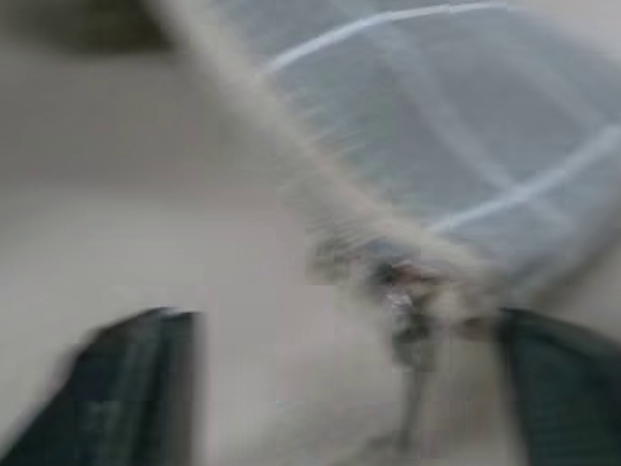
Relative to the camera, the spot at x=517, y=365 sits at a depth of 9.0 cm.
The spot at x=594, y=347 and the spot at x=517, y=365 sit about 1.2 cm from each other.
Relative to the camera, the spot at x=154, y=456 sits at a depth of 6.6 cm.
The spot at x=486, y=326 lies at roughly 9.8 cm from the camera.
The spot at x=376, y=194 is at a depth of 10.5 cm.
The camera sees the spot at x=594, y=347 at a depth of 8.1 cm.
